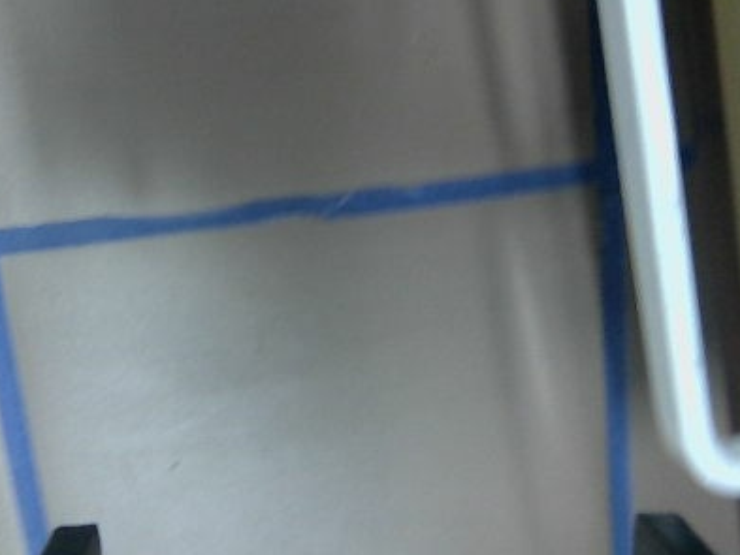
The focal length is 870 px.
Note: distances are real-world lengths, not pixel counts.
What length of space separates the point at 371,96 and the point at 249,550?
18.9cm

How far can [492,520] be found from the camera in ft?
1.26

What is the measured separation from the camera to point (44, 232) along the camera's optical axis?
1.005 feet

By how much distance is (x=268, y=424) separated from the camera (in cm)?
34.8

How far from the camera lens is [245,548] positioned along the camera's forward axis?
359mm

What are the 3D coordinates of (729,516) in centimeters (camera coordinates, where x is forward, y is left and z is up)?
(41.2, -16.0, -10.6)

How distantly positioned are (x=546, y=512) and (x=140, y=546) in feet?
0.56

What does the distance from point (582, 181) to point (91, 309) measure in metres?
0.20

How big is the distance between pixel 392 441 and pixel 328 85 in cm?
14.6

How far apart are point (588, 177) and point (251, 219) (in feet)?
0.45

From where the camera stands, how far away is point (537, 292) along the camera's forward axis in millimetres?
363

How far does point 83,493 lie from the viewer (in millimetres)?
335

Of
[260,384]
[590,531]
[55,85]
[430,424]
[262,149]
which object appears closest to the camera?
[55,85]

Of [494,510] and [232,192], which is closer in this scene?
[232,192]

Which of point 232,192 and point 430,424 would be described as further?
point 430,424

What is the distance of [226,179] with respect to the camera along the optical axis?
1.048 feet

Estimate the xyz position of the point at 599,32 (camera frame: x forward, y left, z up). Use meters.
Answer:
(0.342, -0.089, 0.095)

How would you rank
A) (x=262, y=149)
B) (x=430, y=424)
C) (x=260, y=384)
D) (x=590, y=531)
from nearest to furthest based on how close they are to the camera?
(x=262, y=149) < (x=260, y=384) < (x=430, y=424) < (x=590, y=531)

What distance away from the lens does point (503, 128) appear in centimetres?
34.2

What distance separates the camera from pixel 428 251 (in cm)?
34.7

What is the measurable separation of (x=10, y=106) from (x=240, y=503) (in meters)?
0.18

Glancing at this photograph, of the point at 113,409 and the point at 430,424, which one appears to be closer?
the point at 113,409

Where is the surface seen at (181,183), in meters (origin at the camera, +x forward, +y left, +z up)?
(0.315, 0.069, 0.035)
